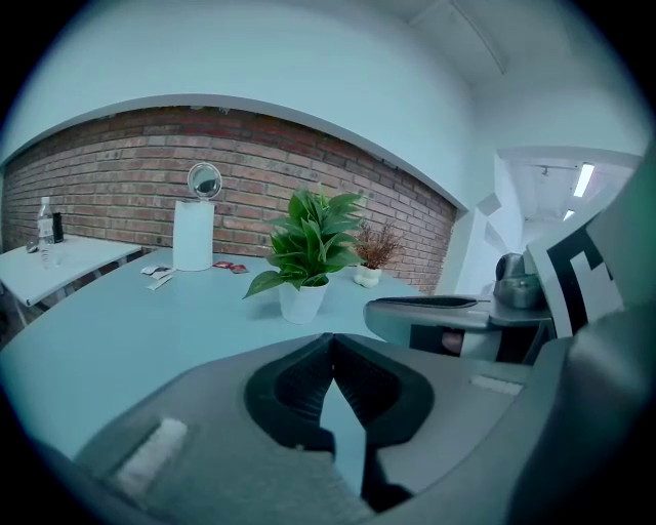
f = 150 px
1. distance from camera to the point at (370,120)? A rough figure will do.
Along the camera's viewing axis, the point at (370,120) is 0.59 m out.
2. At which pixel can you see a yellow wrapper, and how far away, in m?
I'd need a view that shows the yellow wrapper, and this one doesn't.
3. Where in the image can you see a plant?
(306,246)
